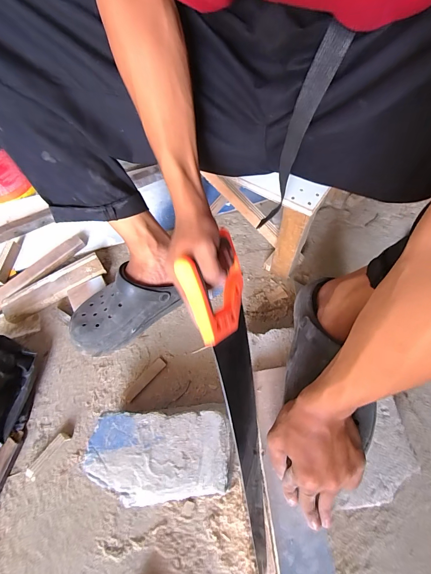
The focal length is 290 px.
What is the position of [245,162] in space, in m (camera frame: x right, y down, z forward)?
(0.043, -0.181, 0.417)

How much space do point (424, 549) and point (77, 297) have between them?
69.3cm

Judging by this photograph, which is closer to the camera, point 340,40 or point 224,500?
point 340,40

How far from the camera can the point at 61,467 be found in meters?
0.466

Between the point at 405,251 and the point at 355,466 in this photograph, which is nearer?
the point at 405,251

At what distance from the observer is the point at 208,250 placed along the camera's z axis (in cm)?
31.7

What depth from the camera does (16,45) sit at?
35.0cm

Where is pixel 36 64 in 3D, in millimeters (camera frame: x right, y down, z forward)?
(-225, -280, 360)

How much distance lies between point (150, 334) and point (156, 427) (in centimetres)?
19.0

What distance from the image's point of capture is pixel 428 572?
1.250 feet

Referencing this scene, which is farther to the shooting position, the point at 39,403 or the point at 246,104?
the point at 39,403

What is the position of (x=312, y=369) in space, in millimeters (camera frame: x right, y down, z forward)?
(123, 105, 363)

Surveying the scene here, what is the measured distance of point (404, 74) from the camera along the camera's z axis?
0.218 meters

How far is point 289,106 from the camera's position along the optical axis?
12.92 inches

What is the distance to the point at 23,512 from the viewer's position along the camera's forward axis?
0.441 metres

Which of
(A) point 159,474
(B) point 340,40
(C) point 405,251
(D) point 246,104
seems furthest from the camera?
(A) point 159,474

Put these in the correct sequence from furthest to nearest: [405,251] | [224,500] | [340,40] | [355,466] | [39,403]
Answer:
1. [39,403]
2. [224,500]
3. [355,466]
4. [340,40]
5. [405,251]

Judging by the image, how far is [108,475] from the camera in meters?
0.395

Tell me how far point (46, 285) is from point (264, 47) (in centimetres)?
56.2

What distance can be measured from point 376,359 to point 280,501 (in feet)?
0.853

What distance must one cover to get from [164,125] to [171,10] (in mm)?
109

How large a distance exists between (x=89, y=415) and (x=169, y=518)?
209mm

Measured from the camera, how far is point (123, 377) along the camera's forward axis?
530mm
